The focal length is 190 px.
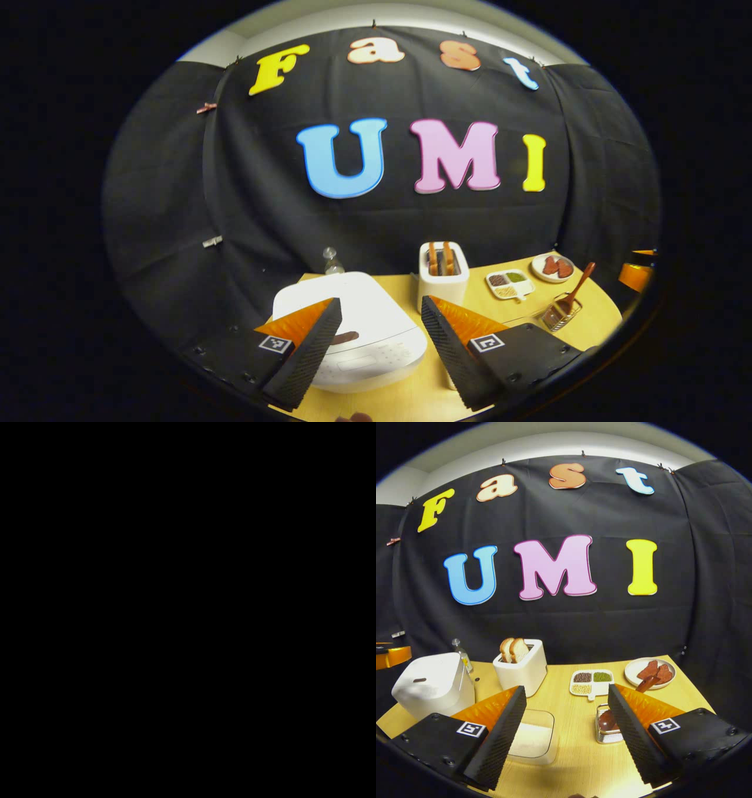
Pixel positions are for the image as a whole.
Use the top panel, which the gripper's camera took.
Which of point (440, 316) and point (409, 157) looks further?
point (409, 157)

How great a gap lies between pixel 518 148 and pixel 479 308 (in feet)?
2.262

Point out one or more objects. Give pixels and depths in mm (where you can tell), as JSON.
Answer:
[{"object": "wooden table", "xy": [411, 398]}, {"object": "toaster", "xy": [443, 276], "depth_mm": 408}, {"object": "chopstick holder", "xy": [560, 313]}, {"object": "white rice cooker", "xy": [358, 334]}, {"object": "wooden spoon", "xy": [579, 287]}]

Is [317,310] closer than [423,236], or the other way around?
[317,310]

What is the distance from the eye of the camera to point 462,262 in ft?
1.389

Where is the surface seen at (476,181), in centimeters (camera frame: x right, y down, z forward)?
(36.3, -13.8, 61.0)

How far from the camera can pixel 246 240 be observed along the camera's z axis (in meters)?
0.671

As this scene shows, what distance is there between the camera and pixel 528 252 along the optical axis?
0.645 m

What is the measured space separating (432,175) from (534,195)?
0.495m

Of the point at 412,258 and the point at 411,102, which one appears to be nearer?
the point at 411,102

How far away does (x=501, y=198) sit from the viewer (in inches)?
24.26

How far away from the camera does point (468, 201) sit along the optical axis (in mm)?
628

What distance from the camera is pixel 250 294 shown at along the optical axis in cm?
69.4

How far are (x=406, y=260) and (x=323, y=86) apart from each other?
82.3 cm

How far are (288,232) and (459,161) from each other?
27.46 inches

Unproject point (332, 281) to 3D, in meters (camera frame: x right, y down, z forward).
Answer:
(-0.103, 0.178, 0.403)

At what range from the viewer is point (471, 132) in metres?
0.560

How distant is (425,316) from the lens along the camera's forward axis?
0.124 m
